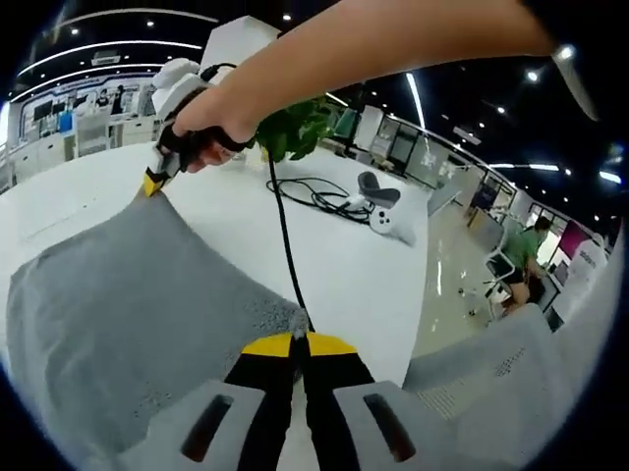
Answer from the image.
Please tell me the depth of the surface at (x=314, y=227) as seen from the camera. Measure in cm. Tell me briefly.
Answer: It's roughly 43.0 centimeters from the lens.
How far is the surface at (x=275, y=116) beyond the surface at (x=339, y=258) as seen from the camera? Measure in cm. Tell me briefly.
Answer: Depth difference is 14.7 centimeters.
Let me know how far beyond the surface at (x=240, y=135) the surface at (x=403, y=77) sits along the viewing direction. Measure in cm. Tell me briefly.
Answer: Roughly 297.3 centimeters.
Say which is more distant from the camera: the surface at (x=451, y=309) or the surface at (x=480, y=274). Tell me briefly.
Answer: The surface at (x=480, y=274), I'd say.
Quick check: how far is the surface at (x=403, y=77) from the surface at (x=451, y=309)? Measure in cm. Tell me briefly.
Answer: Best guess: 458.6 centimeters.
Q: distance between the surface at (x=339, y=258) and the surface at (x=314, y=227)? Measure in cm. Tell me briefly.
Answer: Close to 10.1 centimeters.
